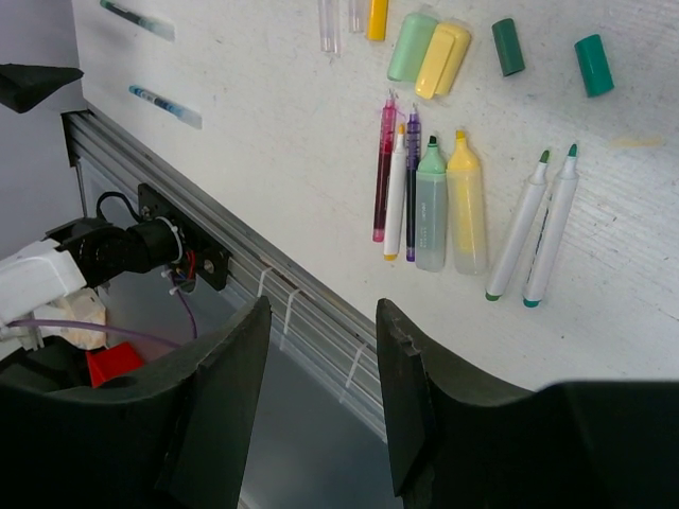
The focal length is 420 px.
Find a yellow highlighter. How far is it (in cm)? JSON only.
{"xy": [463, 174], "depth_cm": 28.4}
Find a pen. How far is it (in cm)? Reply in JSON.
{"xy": [536, 182], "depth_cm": 26.1}
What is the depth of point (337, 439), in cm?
52.1
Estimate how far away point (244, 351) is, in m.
0.112
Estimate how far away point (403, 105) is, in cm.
30.8
